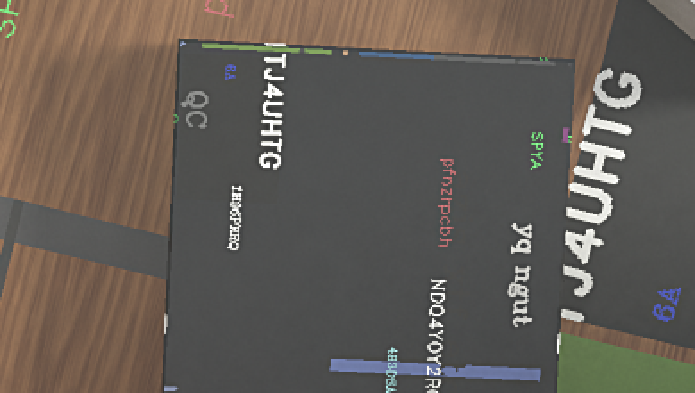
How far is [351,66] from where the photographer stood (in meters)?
0.484

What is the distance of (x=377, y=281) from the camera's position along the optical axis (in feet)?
1.598

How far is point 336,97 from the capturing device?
48.5 centimetres

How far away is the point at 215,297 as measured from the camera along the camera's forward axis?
487mm

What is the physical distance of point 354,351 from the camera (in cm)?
48.8
